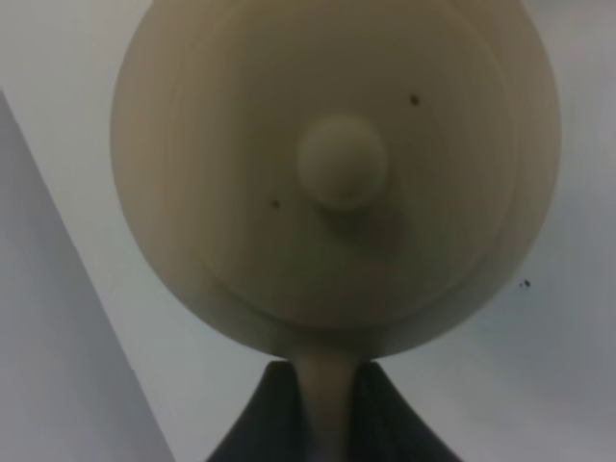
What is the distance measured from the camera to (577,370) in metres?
0.239

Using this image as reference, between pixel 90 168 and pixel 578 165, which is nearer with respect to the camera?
pixel 578 165

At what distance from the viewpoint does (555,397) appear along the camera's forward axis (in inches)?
9.86

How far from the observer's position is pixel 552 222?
21.8cm

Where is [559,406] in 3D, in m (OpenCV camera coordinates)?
(0.108, 0.076, 0.251)

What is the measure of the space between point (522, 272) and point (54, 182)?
0.245m

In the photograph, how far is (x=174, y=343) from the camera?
333mm

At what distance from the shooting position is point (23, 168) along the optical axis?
1.047ft

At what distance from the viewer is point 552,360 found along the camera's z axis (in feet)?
0.799

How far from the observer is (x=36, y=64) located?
29.1cm

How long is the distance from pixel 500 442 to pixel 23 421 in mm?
266

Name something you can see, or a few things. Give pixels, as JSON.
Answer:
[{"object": "teapot", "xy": [338, 172]}]

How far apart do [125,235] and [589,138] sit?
8.92 inches

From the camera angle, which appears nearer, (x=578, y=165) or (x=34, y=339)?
(x=578, y=165)

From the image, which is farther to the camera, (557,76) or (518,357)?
(518,357)

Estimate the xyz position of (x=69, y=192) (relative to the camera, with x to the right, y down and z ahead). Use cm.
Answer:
(-12.9, -1.9, 32.1)

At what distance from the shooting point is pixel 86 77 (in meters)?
0.281

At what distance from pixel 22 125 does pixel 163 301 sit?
0.122 metres
